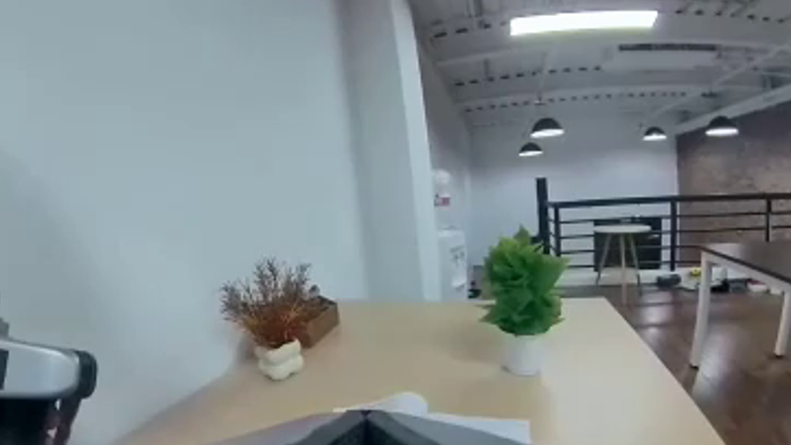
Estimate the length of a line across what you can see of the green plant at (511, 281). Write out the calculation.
Real size ≈ 13.1 cm
Edge pixels: (485, 281), (555, 281)
Apparent size = 555 − 485 = 70 px
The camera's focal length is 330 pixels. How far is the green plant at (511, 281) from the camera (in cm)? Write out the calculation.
Distance from the camera = focal length × real size / apparent size = 330 × 13.1 / 70 = 61.8 cm
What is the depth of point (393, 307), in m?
1.183
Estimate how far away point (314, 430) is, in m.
0.094
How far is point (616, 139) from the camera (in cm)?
457.3
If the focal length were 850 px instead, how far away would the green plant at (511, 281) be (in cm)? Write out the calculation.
Distance from the camera = focal length × real size / apparent size = 850 × 13.1 / 70 = 159.1 cm
